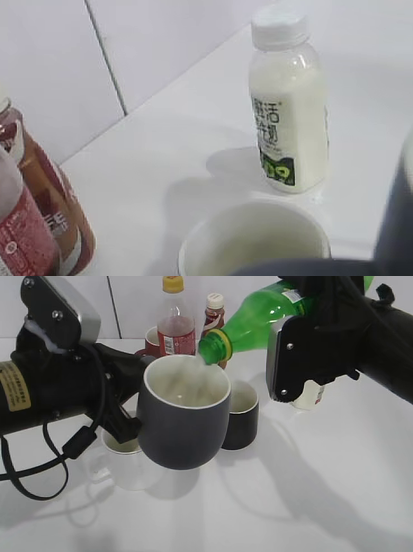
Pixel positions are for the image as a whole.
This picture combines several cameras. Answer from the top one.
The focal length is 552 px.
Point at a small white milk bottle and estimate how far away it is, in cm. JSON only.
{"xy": [288, 103], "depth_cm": 39.7}
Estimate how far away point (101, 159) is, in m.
0.537
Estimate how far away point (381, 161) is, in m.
0.453
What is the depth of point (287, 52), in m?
0.384
